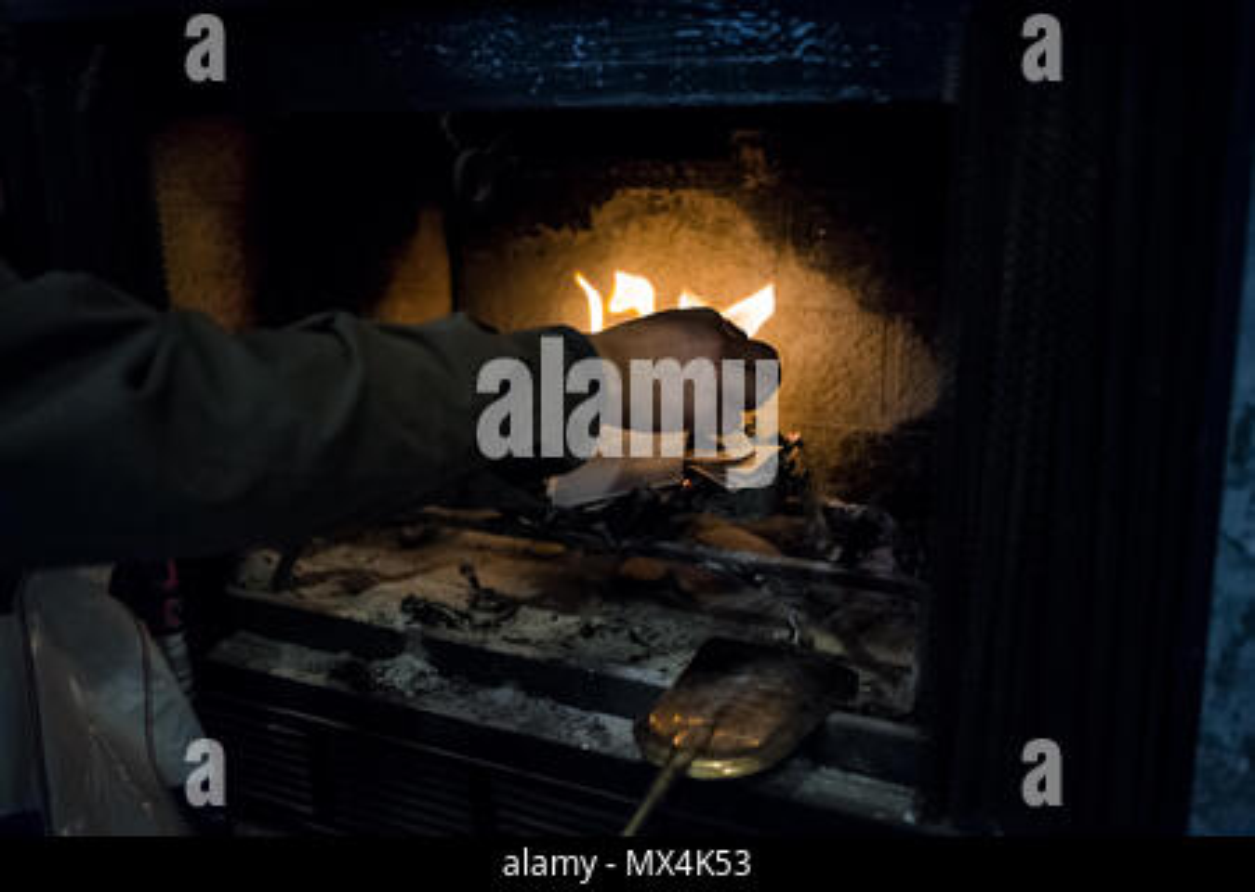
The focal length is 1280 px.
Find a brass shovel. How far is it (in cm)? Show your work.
Pixel: (737, 714)
Edges: (626, 829), (838, 662)
Apparent span = √((838 − 626)² + (829 − 662)²) = 270 px
True span ≈ 15.0 cm
Distance from the camera = focal length × true span ÷ apparent span = 1280 × 15.0 ÷ 270 = 71.1 cm
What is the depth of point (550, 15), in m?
0.68
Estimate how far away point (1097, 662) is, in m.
0.62
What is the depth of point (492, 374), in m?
0.60
